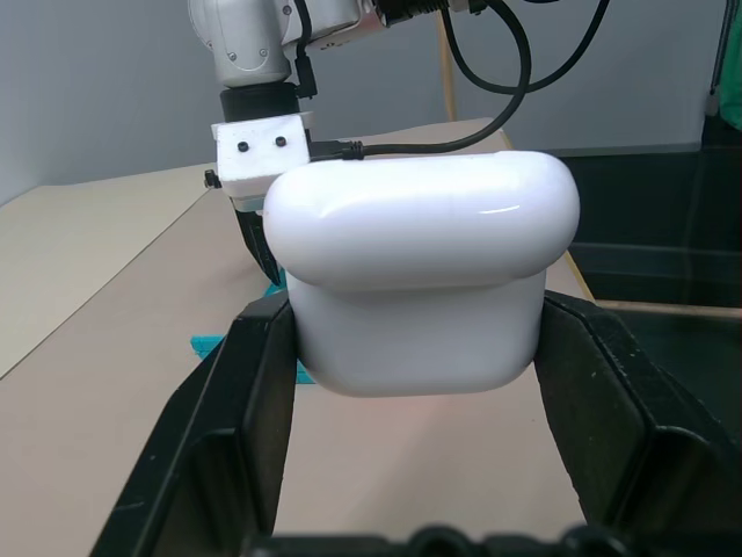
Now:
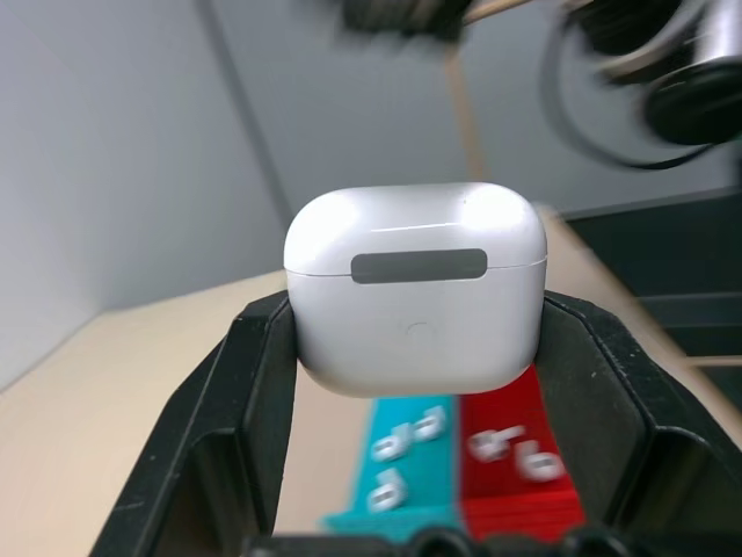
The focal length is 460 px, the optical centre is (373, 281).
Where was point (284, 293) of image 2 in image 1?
on the gripper
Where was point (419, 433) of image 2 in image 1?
hidden
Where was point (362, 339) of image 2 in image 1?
moved
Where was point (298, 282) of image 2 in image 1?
moved
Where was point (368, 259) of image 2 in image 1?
moved
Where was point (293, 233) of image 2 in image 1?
moved
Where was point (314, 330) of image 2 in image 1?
moved
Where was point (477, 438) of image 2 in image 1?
hidden
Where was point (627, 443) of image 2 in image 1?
on the gripper
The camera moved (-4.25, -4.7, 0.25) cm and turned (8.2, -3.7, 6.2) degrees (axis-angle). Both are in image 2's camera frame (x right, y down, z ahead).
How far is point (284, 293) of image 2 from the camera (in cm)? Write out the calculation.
Same point in image 1: it moves with the camera, so can't triangulate
Depth ≈ 9.5 cm
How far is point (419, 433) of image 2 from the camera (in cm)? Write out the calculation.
Same point in image 1: hidden, so can't triangulate
Depth ≈ 30.5 cm
